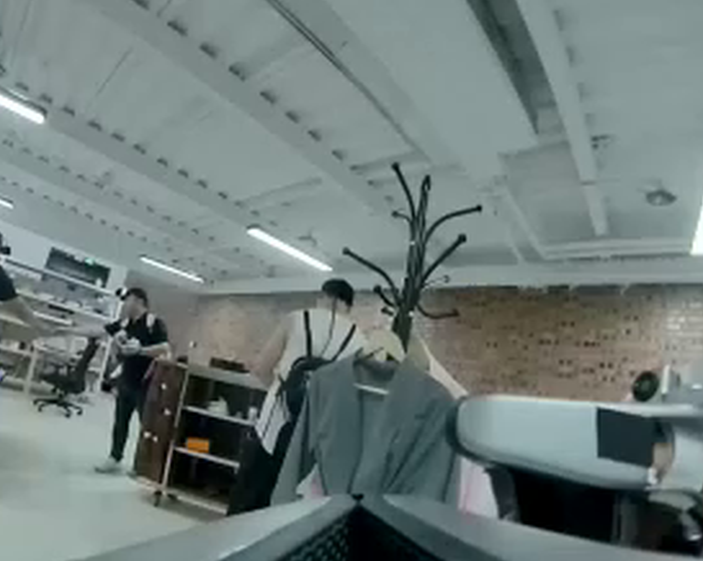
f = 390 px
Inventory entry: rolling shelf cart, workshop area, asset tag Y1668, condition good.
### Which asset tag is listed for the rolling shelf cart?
Y1668

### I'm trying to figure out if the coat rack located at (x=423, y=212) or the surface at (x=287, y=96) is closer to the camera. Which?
Between the coat rack located at (x=423, y=212) and the surface at (x=287, y=96), the one closer to the camera is the coat rack located at (x=423, y=212).

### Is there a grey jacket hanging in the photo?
Yes, there is.

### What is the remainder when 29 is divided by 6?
The remainder is 5, because 6 times 4 is 24 and 29 minus 24 is 5.

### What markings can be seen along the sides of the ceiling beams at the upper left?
They have rows of small, dark, evenly spaced gaps along them.

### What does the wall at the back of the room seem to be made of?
Brick

